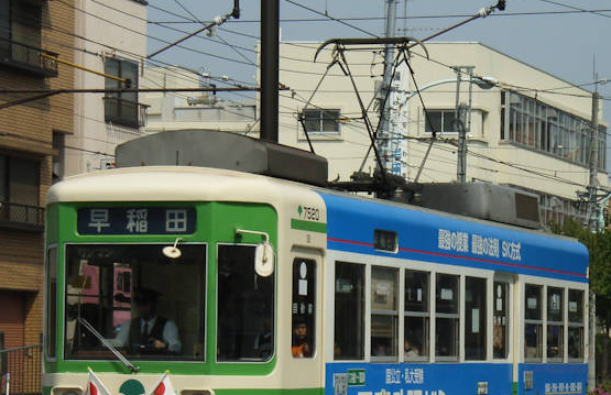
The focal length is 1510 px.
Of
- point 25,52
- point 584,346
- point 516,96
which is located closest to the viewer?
point 584,346

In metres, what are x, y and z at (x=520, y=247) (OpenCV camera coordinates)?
(2.65, 0.61, 18.59)

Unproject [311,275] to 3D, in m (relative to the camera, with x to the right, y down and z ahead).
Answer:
(0.05, 0.70, 13.53)

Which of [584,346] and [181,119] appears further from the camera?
[181,119]

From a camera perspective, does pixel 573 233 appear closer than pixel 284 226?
No

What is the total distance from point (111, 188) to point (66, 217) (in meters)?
0.49

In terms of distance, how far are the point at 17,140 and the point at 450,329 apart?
22565mm

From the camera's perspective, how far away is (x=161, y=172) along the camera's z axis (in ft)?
43.7

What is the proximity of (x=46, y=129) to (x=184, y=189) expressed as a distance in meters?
26.6

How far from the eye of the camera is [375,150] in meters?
16.9

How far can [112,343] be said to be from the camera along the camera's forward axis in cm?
1291

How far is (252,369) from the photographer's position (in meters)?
12.7

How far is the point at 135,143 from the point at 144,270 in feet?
6.44

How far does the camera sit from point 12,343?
37.9m

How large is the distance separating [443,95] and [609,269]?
12.1m

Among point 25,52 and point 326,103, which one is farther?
point 326,103

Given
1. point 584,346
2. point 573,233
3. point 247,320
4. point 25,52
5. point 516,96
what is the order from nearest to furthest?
point 247,320 < point 584,346 < point 25,52 < point 573,233 < point 516,96

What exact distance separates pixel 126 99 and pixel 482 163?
71.9 ft

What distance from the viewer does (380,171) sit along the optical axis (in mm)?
17623

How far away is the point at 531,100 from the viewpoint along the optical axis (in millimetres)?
64689

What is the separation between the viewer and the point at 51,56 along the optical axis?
37.6 m

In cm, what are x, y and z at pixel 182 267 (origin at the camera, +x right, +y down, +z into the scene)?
(-105, 60, 1288)

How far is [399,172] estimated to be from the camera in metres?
41.3
